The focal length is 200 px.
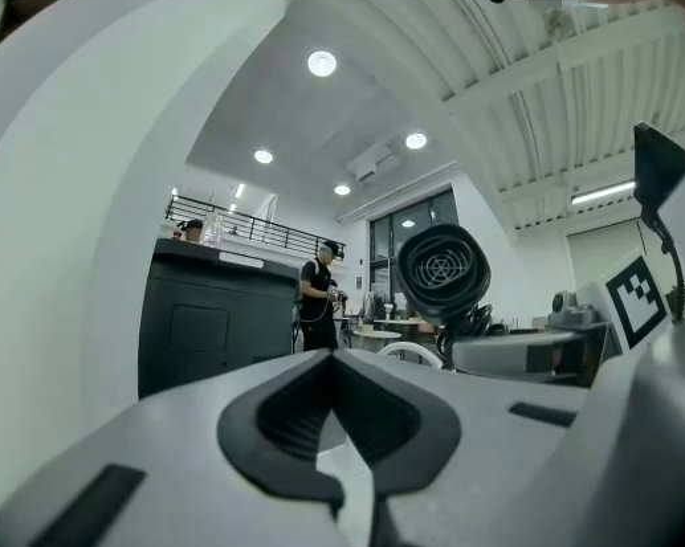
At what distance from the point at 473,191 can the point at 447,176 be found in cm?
94.6

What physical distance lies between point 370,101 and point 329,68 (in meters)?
1.403

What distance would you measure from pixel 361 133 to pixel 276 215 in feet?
12.212

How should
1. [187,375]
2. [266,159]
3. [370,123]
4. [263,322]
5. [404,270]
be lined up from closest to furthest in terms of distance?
1. [404,270]
2. [187,375]
3. [263,322]
4. [370,123]
5. [266,159]

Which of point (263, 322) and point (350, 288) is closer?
point (263, 322)

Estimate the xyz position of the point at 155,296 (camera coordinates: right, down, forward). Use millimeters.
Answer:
(-490, 72, 406)

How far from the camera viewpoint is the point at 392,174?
5.769 m

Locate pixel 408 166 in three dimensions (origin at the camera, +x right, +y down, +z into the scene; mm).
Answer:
(2044, -3204, 5389)

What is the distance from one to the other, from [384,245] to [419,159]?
291.0cm

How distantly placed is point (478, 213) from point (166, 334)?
18.792 feet

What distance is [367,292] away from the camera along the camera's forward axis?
21.712 feet

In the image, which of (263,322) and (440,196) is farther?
(440,196)

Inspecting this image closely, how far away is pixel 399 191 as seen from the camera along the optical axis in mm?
5917

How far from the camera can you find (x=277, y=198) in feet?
21.065

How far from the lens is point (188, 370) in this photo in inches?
17.05

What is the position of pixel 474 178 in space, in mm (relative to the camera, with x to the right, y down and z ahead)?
(1532, -1053, 1907)

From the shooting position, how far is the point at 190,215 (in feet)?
15.000

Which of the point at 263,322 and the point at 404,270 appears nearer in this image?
the point at 404,270

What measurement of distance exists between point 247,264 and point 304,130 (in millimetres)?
5265

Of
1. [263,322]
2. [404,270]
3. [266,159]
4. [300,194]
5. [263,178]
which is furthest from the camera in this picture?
[300,194]

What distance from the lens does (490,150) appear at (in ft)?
5.639

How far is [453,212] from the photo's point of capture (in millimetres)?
5043

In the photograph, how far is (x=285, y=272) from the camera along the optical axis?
62.9 cm
